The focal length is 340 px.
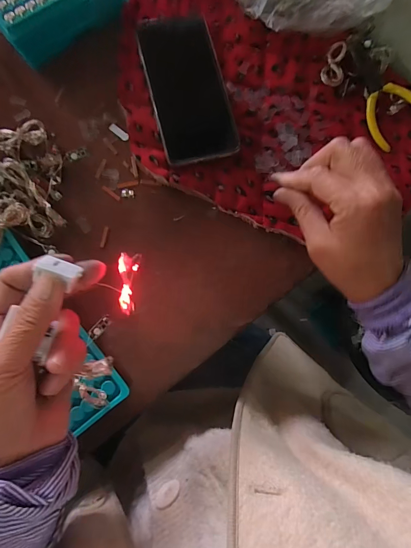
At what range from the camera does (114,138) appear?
0.357 metres

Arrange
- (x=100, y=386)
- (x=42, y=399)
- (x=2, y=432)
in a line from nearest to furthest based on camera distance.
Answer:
(x=2, y=432) → (x=42, y=399) → (x=100, y=386)

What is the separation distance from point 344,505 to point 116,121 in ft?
1.273

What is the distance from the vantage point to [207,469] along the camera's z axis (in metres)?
0.278

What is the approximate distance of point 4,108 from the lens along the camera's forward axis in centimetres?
36.1

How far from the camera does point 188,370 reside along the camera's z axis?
32.1cm

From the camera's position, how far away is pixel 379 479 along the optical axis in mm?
230

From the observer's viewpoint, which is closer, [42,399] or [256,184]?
[42,399]

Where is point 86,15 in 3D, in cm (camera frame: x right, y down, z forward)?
(-12.5, -27.2, 35.5)

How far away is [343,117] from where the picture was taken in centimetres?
35.9

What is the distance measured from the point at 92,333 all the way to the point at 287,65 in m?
0.347

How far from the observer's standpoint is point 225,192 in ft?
1.122

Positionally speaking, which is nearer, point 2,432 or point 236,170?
point 2,432

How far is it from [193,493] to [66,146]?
0.348 metres

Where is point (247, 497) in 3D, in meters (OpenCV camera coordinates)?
(0.027, 0.145, 0.219)

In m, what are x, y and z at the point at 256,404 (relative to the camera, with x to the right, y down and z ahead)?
(0.054, 0.137, 0.354)

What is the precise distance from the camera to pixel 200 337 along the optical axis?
1.077ft

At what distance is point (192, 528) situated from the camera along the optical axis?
24.8cm

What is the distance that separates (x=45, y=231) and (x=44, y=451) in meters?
0.204

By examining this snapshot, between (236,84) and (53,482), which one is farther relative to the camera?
(236,84)

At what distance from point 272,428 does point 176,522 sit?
11.9cm

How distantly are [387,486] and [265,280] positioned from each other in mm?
186

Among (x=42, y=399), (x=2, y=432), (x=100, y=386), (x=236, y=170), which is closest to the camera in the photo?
(x=2, y=432)
